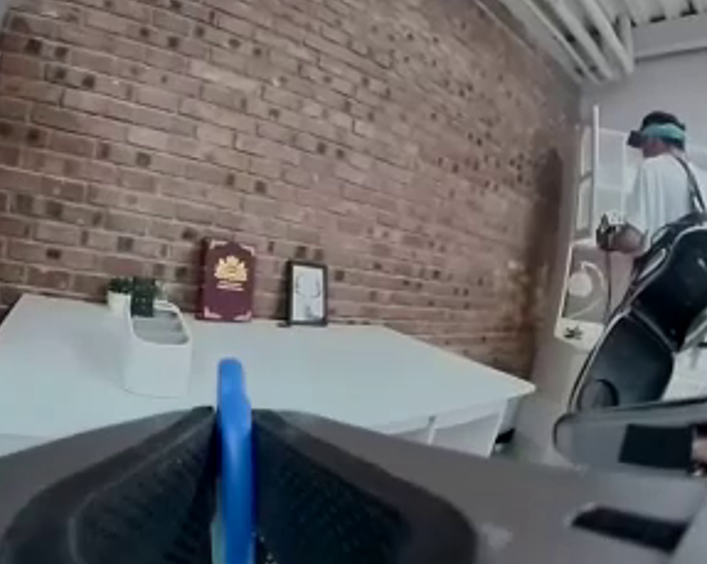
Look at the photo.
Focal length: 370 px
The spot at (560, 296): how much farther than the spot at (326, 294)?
Measured from the camera, the spot at (560, 296) sits behind the spot at (326, 294) by 109 cm.

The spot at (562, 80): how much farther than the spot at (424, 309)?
Measured from the camera, the spot at (562, 80) sits behind the spot at (424, 309) by 88 cm.

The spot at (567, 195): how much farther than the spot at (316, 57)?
Measured from the camera, the spot at (567, 195) sits behind the spot at (316, 57) by 147 cm.

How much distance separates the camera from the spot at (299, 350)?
Seen from the camera, the spot at (299, 350) lies at a depth of 93 cm.

